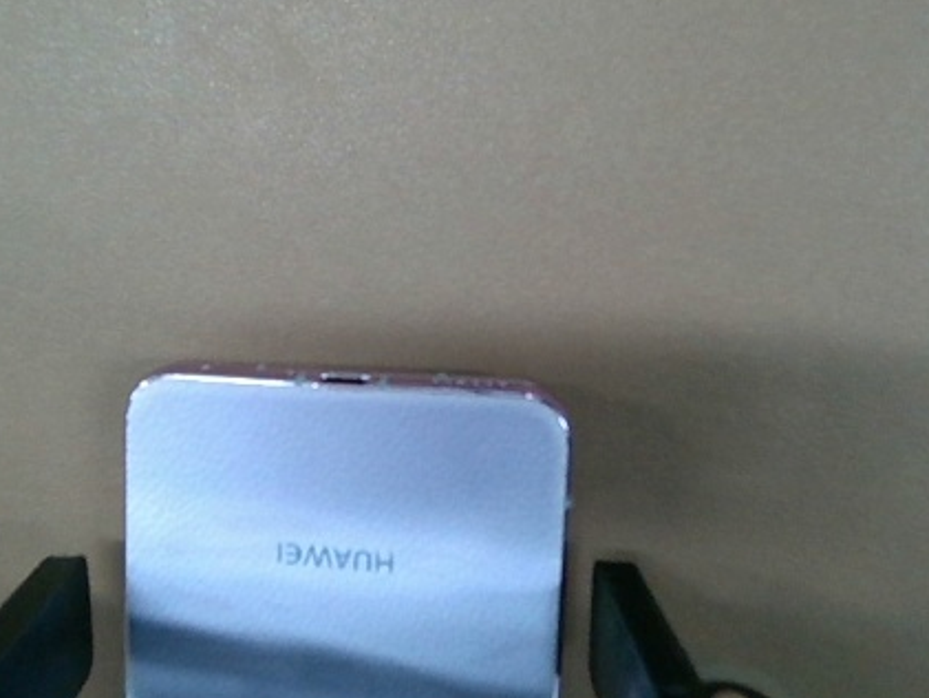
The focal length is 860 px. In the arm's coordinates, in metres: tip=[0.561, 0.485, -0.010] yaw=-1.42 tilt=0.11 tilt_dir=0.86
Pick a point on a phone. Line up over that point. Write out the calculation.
Phone: pixel (340, 586)
Going straight down, the gripper lands at: (348, 581)
Error right in the picture ≈ 0.002 m
Error up in the picture ≈ 0.008 m
Picture right, in the arm's axes = (cos(yaw), sin(yaw)) = (cos(-1.42), sin(-1.42)) = (0.150, -0.989)
Picture up, in the arm's axes = (-sin(yaw), cos(yaw)) = (0.989, 0.150)
Move = error right × picture right + error up × picture up = 0.002 × (0.150, -0.989) + 0.008 × (0.989, 0.150) = (0.008, -0.001) m
New position = tip + move = (0.561, 0.485) + (0.008, -0.001) = (0.569, 0.484) m
Length of the move = √(0.008² + (-0.001)²) = 0.008 m
Lined up before moving (within 0.02 m)? 0.008 < 0.02, so yes
